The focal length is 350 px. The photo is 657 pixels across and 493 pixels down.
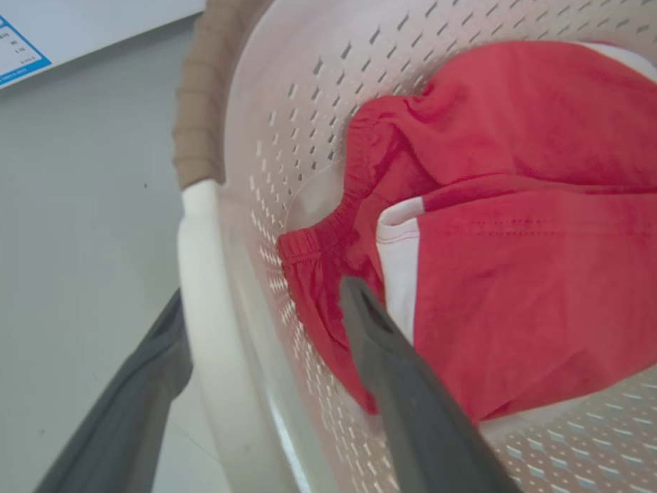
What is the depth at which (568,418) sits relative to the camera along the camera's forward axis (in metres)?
0.197

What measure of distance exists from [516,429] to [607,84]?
17.7 centimetres

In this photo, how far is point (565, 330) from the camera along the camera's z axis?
0.520 feet

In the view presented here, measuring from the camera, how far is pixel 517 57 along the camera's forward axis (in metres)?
0.164

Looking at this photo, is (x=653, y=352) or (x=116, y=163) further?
(x=116, y=163)

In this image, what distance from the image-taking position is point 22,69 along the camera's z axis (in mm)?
155

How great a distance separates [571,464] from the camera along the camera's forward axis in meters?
0.178

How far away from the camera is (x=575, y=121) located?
6.61 inches

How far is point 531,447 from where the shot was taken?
7.38 inches

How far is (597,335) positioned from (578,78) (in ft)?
0.384

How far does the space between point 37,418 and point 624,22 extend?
408 millimetres

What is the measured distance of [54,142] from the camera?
0.210m

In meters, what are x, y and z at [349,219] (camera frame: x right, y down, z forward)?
(0.010, -0.013, 0.173)

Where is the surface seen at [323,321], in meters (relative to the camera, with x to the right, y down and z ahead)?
(-0.003, 0.036, 0.168)

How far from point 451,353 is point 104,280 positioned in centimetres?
21.2

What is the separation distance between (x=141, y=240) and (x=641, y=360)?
278mm

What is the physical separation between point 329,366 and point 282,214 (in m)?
0.075

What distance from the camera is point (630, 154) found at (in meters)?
0.168

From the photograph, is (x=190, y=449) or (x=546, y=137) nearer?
(x=546, y=137)

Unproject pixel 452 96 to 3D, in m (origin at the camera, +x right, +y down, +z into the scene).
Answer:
(0.055, -0.067, 0.158)
